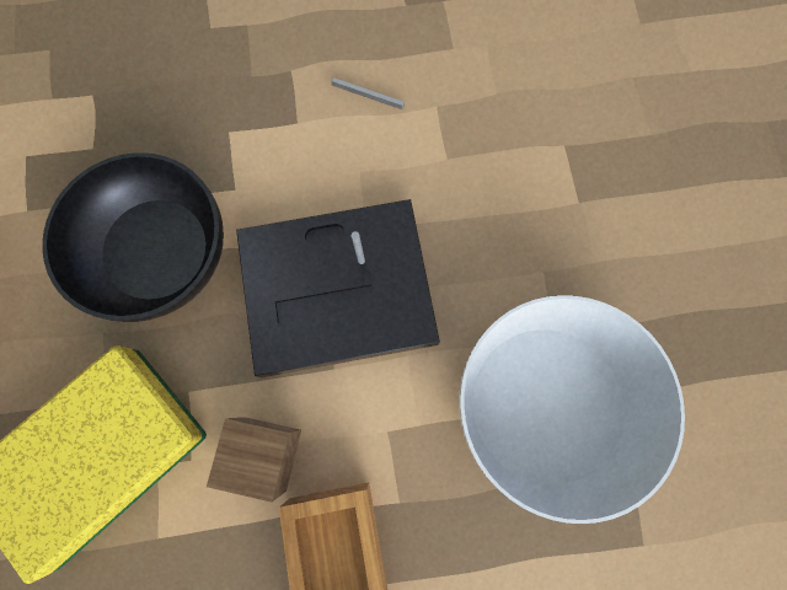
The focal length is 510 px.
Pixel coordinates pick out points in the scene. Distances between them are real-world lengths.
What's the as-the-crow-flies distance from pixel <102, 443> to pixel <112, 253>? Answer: 112 mm.
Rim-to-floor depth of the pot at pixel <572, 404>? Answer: 41 mm.
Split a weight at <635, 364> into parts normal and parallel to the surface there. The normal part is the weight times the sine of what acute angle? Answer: 17 deg.
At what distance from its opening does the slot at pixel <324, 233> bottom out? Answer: 4 mm.
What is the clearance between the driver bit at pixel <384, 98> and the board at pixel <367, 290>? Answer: 67 mm.
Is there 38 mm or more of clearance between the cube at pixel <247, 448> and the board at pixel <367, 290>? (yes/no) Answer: No.
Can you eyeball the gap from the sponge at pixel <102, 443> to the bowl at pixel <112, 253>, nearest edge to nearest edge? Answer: 13 mm.
